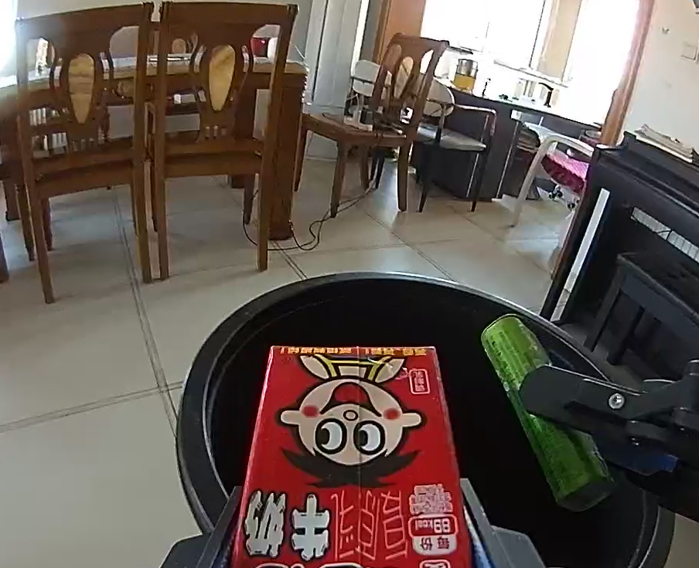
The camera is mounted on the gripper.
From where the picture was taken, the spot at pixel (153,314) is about 4.7 feet away.
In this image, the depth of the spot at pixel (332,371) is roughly 0.4 feet.
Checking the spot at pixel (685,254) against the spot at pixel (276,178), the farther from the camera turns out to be the spot at pixel (276,178).
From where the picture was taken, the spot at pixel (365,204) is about 8.4 feet away.
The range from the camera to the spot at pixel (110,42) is 4.0 feet.
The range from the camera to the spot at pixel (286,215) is 6.5 feet.
